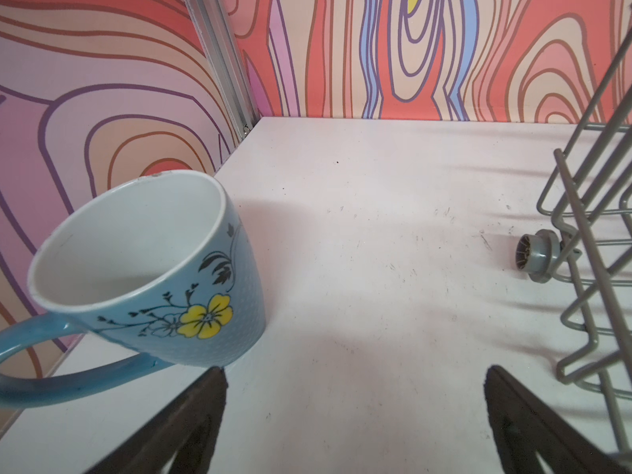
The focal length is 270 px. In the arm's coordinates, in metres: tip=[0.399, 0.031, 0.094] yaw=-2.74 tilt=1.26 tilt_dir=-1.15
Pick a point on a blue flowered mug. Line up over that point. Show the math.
Blue flowered mug: at (142, 274)
Spot straight below the gripper: (359, 437)
Error right in the picture ~ -0.133 m
Error up in the picture ~ 0.071 m
Picture right, in the arm's axes = (cos(yaw), sin(yaw)) = (cos(-2.74), sin(-2.74)) = (-0.920, -0.391)
Picture up, in the arm's axes = (-sin(yaw), cos(yaw)) = (0.391, -0.920)
Move = error right * picture right + error up * picture up = -0.133 * (-0.920, -0.391) + 0.071 * (0.391, -0.920) = (0.150, -0.013) m
New position = tip + move = (0.399, 0.031) + (0.150, -0.013) = (0.549, 0.018) m
Length of the move = sqrt(0.150**2 + (-0.013)**2) = 0.151 m
Lined up before the move (within 0.02 m)? 0.151 >= 0.02, so no
